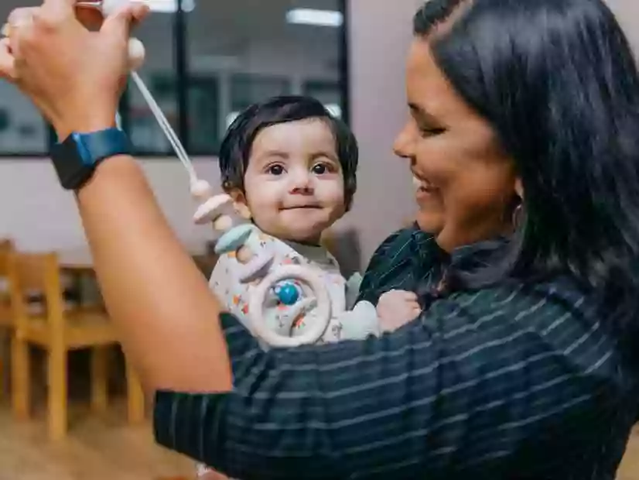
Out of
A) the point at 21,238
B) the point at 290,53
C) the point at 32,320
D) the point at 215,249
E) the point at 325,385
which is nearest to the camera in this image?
the point at 325,385

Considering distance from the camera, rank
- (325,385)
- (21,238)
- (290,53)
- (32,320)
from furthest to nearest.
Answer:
1. (290,53)
2. (21,238)
3. (32,320)
4. (325,385)

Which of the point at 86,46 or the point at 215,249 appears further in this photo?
the point at 215,249

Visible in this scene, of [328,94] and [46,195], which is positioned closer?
[46,195]

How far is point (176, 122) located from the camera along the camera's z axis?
482 centimetres

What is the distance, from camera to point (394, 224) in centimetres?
537

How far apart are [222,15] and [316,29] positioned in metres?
0.59

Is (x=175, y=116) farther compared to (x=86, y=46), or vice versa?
(x=175, y=116)

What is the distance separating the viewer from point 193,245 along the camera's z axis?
15.0 feet

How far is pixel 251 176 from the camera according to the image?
1393 millimetres

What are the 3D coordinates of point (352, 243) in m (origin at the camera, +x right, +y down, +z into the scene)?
(0.19, 0.02, 5.10)

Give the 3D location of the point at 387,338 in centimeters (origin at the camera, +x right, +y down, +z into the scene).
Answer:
(5, 8, 69)

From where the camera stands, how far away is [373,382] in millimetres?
654

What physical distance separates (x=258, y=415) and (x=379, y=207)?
468cm

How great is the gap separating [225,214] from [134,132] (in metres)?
3.76

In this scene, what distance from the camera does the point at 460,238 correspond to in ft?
2.69

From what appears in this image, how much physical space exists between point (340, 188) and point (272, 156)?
0.13 metres

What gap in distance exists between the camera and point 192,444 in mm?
648

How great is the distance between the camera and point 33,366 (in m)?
4.35

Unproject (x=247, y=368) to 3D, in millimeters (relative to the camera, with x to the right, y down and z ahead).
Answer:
(-53, 95, 647)

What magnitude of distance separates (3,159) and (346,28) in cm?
217

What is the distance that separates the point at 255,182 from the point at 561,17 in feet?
2.39

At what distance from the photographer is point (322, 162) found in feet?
4.71
